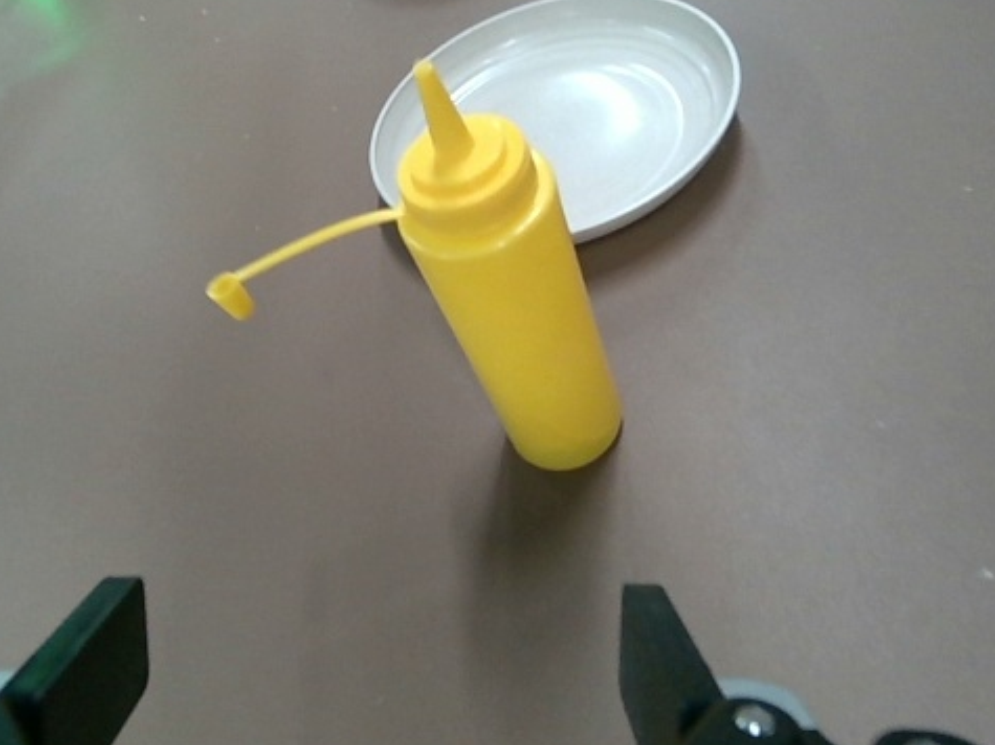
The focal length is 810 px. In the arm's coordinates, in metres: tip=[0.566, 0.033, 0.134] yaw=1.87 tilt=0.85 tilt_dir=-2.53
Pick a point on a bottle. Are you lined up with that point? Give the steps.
Bottle: pixel (484, 231)
Spot straight below the gripper: (547, 734)
Gap right in the picture: about 0.023 m, after correcting for the viewing angle (in raw pixels, the point is left of the landing spot)
Gap up in the picture: about 0.101 m
Picture right, in the arm's axes = (cos(yaw), sin(yaw)) = (cos(1.87), sin(1.87)) = (-0.295, 0.956)
Picture up, in the arm's axes = (-sin(yaw), cos(yaw)) = (-0.956, -0.295)
Move = gap right * picture right + gap up * picture up = 0.023 * (-0.295, 0.956) + 0.101 * (-0.956, -0.295) = (-0.103, -0.008) m
Target = tip + move = (0.566, 0.033) + (-0.103, -0.008) = (0.463, 0.025) m
Length of the move = sqrt((-0.103)^2 + (-0.008)^2) = 0.103 m
Lined up (within 0.02 m)? 0.103 >= 0.02, so no
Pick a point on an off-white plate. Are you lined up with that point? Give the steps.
Off-white plate: pixel (618, 82)
Spot straight below the gripper: (547, 734)
Gap right in the picture: about 0.071 m
Gap up in the picture: about 0.321 m
Picture right, in the arm's axes = (cos(yaw), sin(yaw)) = (cos(1.87), sin(1.87)) = (-0.295, 0.956)
Picture up, in the arm's axes = (-sin(yaw), cos(yaw)) = (-0.956, -0.295)
Move = gap right * picture right + gap up * picture up = 0.071 * (-0.295, 0.956) + 0.321 * (-0.956, -0.295) = (-0.328, -0.027) m
Target = tip + move = (0.566, 0.033) + (-0.328, -0.027) = (0.238, 0.006) m
Length of the move = sqrt((-0.328)^2 + (-0.027)^2) = 0.329 m
Lined up (within 0.02 m)? 0.329 >= 0.02, so no
